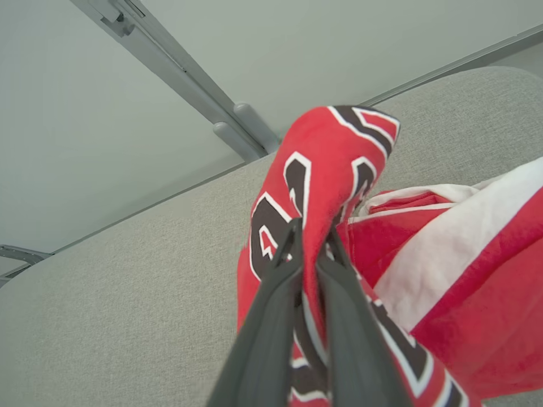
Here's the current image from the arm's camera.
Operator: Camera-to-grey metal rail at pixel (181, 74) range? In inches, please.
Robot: 20.3 inches
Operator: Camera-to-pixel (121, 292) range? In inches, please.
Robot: 15.2 inches
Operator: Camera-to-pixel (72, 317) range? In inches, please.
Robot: 16.5 inches
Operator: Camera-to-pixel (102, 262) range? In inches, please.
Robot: 17.2 inches
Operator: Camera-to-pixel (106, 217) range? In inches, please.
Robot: 35.4 inches
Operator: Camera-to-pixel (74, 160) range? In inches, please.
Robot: 26.3 inches
